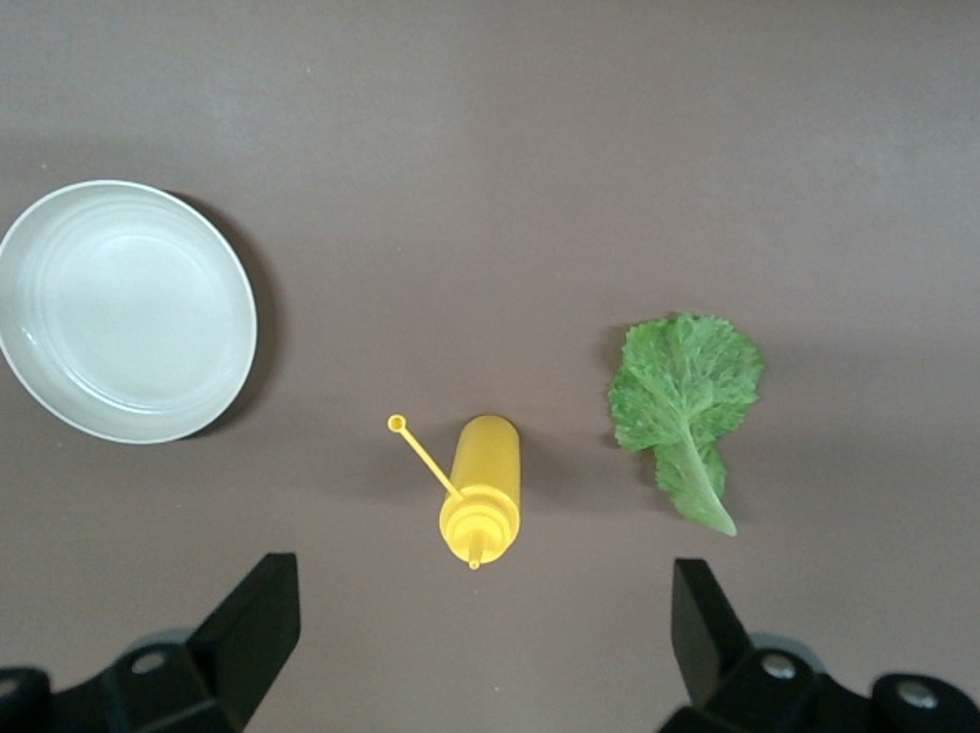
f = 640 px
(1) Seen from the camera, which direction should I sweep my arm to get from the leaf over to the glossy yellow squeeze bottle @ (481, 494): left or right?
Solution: Left
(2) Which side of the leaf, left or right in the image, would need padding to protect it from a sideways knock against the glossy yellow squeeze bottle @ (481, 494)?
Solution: Left
